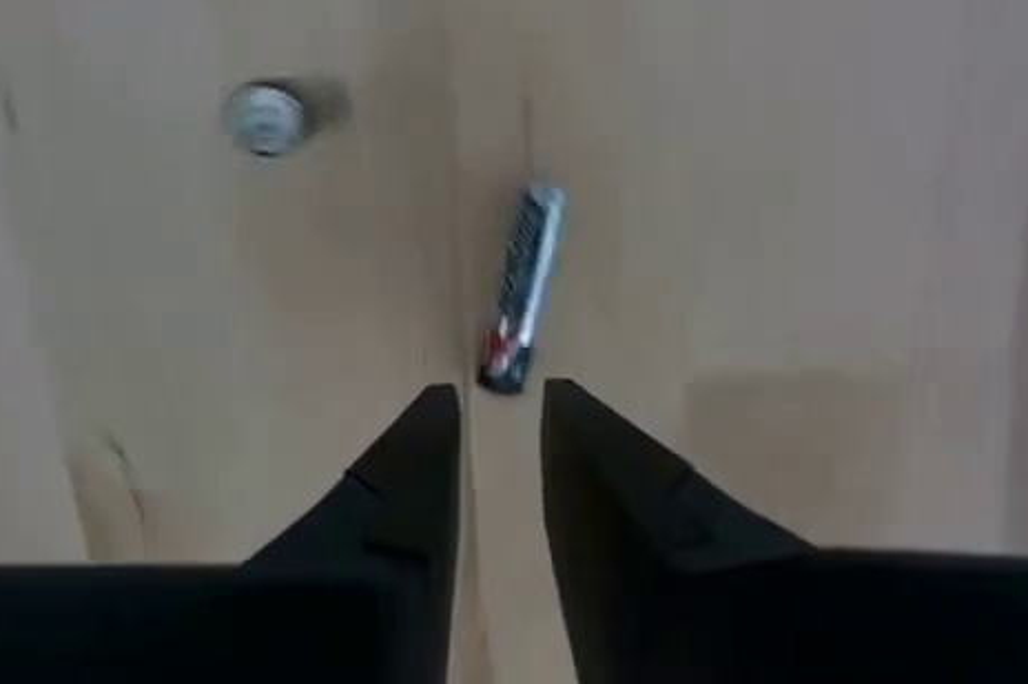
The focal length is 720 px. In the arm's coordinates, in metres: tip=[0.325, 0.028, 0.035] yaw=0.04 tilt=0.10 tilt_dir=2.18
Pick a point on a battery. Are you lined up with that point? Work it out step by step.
Battery: at (535, 240)
Where the gripper would land: (477, 329)
Gap right in the picture ≈ 0.011 m
Gap up in the picture ≈ 0.019 m
Picture right, in the arm's axes = (cos(yaw), sin(yaw)) = (cos(0.04), sin(0.04)) = (0.999, 0.040)
Picture up, in the arm's axes = (-sin(yaw), cos(yaw)) = (-0.040, 0.999)
Move = gap right × picture right + gap up × picture up = 0.011 × (0.999, 0.040) + 0.019 × (-0.040, 0.999) = (0.010, 0.019) m
Goal = tip + move = (0.325, 0.028) + (0.010, 0.019) = (0.335, 0.047) m
Length of the move = √(0.010² + 0.019²) = 0.021 m
Lined up (within 0.02 m)? 0.021 ≥ 0.02, so no
